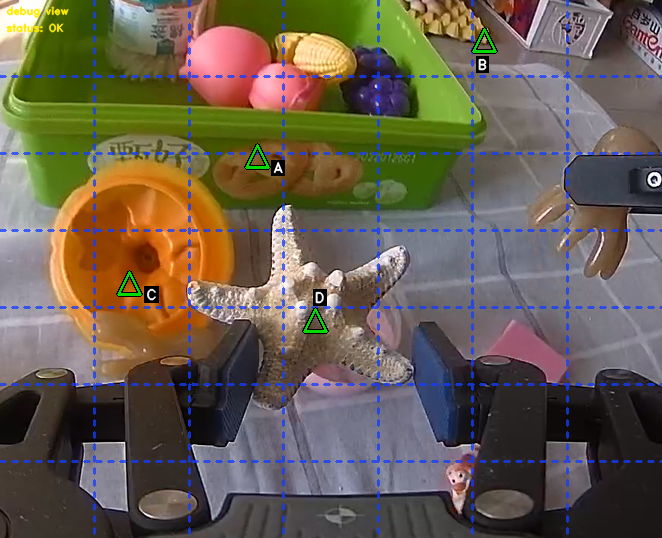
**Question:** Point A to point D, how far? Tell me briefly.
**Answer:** 0.140 metres

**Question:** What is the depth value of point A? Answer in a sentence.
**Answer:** It's roughly 0.278 metres from the lens.

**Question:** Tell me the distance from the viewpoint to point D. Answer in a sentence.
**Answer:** It's about 0.161 metres away.

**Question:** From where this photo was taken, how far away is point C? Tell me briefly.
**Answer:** Looks like 0.248 metres.

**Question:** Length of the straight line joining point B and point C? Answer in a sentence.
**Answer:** That's roughly 1.262 metres.

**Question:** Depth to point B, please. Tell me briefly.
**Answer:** Approximately 1.278 metres.

